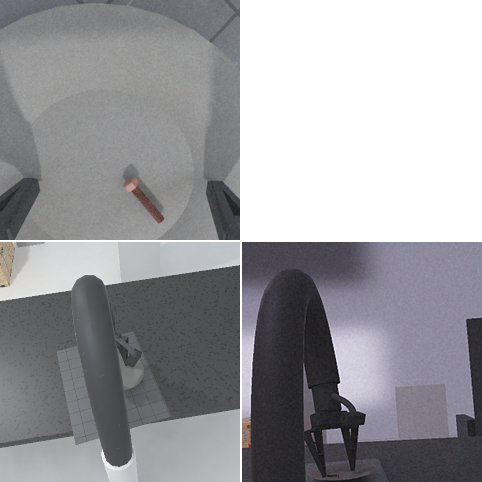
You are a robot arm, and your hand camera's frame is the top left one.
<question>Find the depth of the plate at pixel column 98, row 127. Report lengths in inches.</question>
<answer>4.5 in</answer>
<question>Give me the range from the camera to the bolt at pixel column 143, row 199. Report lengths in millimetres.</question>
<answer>117 mm</answer>
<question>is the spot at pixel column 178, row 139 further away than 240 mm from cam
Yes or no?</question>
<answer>no</answer>
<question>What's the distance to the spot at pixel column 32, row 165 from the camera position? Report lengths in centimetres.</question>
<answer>12.1 cm</answer>
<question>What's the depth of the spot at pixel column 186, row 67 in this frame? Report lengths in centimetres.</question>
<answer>10.0 cm</answer>
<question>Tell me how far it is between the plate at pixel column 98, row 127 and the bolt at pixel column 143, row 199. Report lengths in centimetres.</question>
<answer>3.8 cm</answer>
